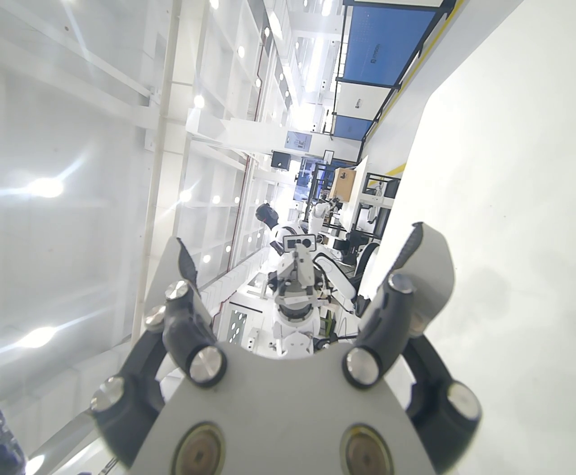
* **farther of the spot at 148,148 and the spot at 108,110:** The spot at 148,148
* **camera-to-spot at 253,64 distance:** 4.10 metres
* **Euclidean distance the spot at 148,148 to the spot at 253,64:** 2.71 metres
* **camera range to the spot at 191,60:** 2.85 metres
